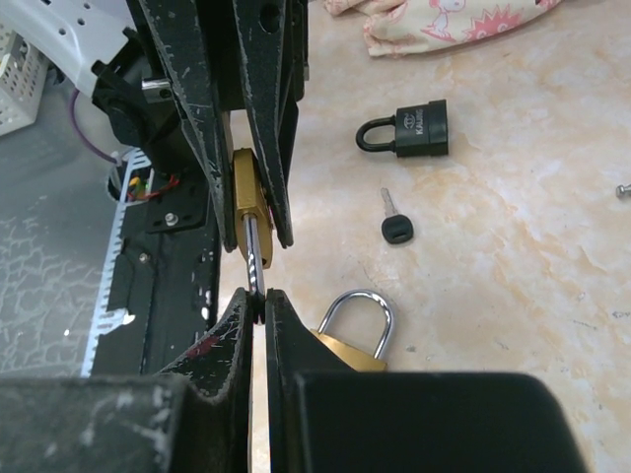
> What is the depth value of pixel (501, 44)?
A) 47.9 cm
B) 24.3 cm
C) 94.3 cm
A
> Tell me how far into the scene pixel (268, 296) sits, measured from the camera.
A) 3.3 cm
B) 6.7 cm
C) 13.4 cm
C
> Please verify whether the lens is less than 74 cm from pixel (455, 38).
A) No
B) Yes
B
> Work out how far pixel (378, 322) is from the camera's viewpoint.
A) 22.1 cm
B) 56.0 cm
C) 35.2 cm
C
